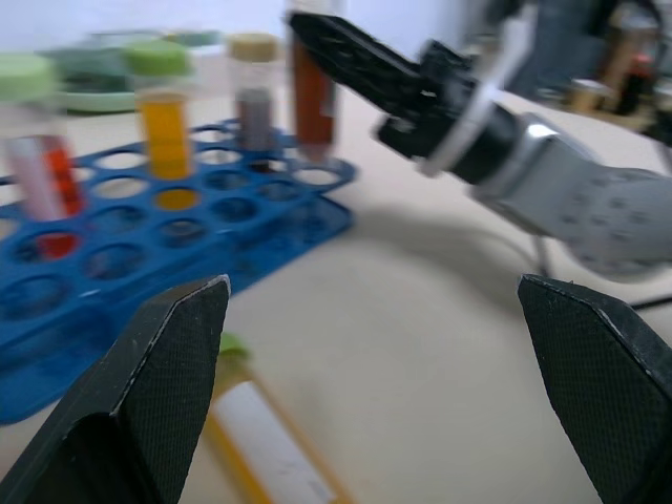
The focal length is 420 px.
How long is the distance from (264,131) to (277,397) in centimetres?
18.8

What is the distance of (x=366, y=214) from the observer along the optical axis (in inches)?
12.68

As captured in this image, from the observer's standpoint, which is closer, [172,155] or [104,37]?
[172,155]

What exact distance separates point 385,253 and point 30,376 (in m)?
0.205

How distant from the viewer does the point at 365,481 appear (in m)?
0.160

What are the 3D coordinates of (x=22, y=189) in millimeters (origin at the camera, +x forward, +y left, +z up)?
(201, 155, 34)

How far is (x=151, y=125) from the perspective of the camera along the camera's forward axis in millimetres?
234

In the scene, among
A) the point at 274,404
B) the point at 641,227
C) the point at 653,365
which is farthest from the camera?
the point at 641,227

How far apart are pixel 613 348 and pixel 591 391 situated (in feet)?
0.036

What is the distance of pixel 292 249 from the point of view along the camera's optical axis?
0.277 meters

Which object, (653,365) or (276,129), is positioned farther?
(276,129)

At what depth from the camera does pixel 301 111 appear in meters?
0.250

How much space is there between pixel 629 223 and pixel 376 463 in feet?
0.574

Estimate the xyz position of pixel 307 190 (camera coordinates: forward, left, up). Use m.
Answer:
(0.261, 0.019, 0.042)

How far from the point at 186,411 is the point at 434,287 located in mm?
205

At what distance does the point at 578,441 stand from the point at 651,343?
0.025 meters

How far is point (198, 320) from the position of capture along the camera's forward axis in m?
0.082

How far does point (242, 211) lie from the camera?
0.809ft

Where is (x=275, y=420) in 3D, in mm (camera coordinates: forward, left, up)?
(153, 23, -61)

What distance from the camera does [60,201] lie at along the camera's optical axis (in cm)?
20.8

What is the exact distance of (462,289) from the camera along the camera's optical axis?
25.8cm

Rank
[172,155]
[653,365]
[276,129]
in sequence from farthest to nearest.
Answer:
1. [276,129]
2. [172,155]
3. [653,365]

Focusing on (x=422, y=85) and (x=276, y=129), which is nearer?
(x=422, y=85)
